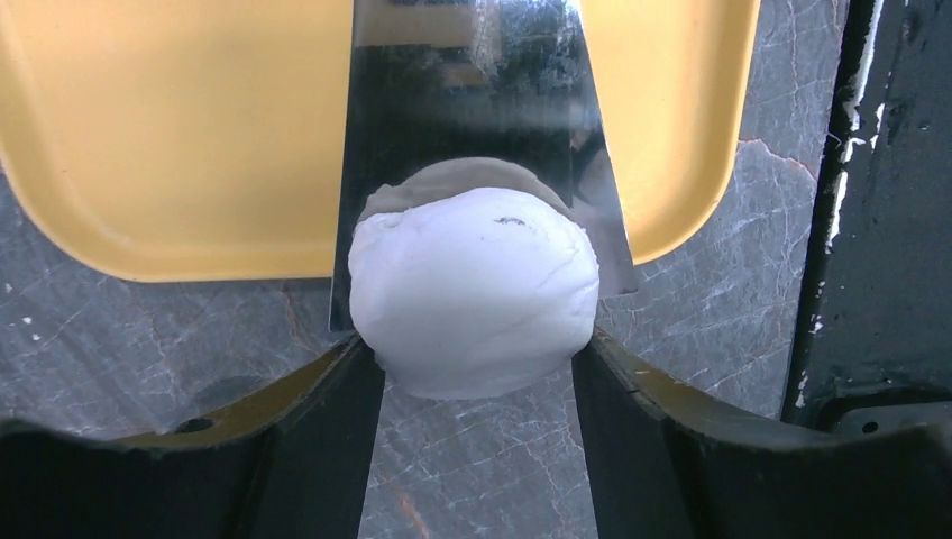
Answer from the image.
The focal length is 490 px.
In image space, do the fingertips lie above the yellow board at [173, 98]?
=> no
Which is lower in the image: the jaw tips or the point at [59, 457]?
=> the point at [59, 457]
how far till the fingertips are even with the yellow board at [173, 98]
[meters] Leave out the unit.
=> 0.056
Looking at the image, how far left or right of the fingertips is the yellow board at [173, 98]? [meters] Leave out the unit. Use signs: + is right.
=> -0.094
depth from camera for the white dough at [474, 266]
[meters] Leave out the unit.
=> 0.111
